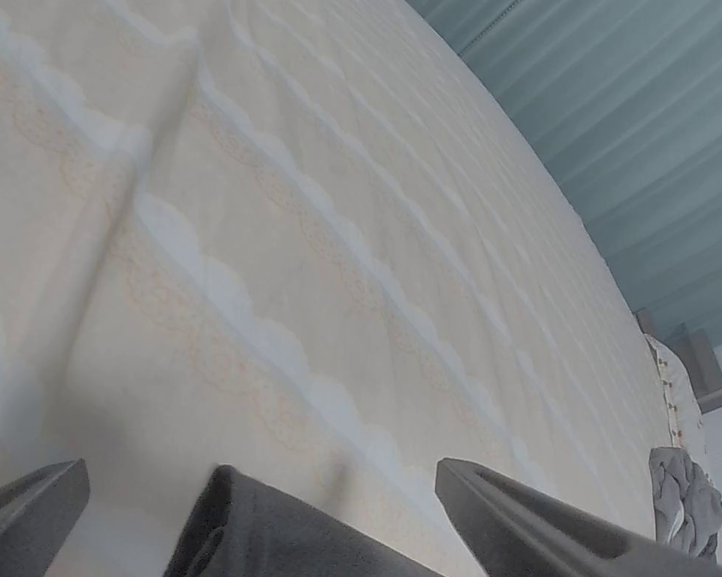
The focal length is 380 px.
Between the spot at pixel <470, 114> and the spot at pixel <10, 72>, the one that lies farther from the camera is the spot at pixel <470, 114>.
Looking through the camera, the spot at pixel <440, 9> is about 117.0 cm away.
The spot at pixel <154, 264> sits deeper in the scene than the spot at pixel <66, 549>, by 4.7 cm.
The z-distance from the camera to the spot at pixel <513, 171> is 61.8 cm.
From where the picture was taken, the spot at pixel <0, 126> is about 8.1 cm away.
The vector from the spot at pixel <154, 264> to the spot at pixel <10, 72> has a length of 9.5 cm.
